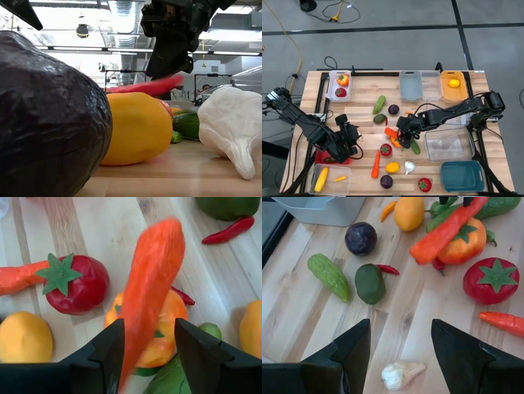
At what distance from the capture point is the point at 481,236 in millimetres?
265

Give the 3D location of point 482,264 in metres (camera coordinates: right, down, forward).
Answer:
(0.123, -0.043, 0.247)

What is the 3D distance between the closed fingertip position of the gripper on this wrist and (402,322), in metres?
0.19

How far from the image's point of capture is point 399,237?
36.8 cm

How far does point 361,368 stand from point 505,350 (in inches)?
9.71

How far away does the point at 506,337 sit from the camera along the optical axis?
25.8 cm

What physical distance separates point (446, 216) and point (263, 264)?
1.458 feet

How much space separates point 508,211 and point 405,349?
0.990 feet

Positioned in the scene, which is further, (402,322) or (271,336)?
(271,336)

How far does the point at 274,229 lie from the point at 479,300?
20.00 inches

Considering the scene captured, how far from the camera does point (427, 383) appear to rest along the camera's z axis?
0.26m

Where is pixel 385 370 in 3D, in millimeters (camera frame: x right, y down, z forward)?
(-11, 105, 246)

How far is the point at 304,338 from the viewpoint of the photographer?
0.33 m

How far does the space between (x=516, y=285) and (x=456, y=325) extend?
0.10 m

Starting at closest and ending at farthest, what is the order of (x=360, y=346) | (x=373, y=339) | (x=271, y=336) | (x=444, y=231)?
(x=360, y=346), (x=444, y=231), (x=373, y=339), (x=271, y=336)

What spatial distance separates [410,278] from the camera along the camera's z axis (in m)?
0.33

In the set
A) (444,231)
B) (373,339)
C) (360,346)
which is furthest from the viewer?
(373,339)

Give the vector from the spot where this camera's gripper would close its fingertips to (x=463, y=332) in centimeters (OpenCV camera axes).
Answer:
(2.9, -0.3, -2.4)

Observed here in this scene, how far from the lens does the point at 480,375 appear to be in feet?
0.20

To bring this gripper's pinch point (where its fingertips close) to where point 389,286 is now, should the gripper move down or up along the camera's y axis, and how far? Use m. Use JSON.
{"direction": "up", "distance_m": 0.037}

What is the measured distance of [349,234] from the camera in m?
0.34

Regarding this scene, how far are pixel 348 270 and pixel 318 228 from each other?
0.16 meters

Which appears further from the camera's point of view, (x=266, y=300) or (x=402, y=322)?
(x=266, y=300)

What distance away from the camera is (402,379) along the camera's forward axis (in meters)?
0.24

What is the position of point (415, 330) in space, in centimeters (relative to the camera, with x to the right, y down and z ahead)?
(3.7, 5.7, 29.1)

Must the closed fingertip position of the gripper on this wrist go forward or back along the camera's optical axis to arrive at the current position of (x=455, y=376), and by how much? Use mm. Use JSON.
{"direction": "back", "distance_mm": 31}

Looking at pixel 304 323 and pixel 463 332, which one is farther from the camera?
pixel 304 323
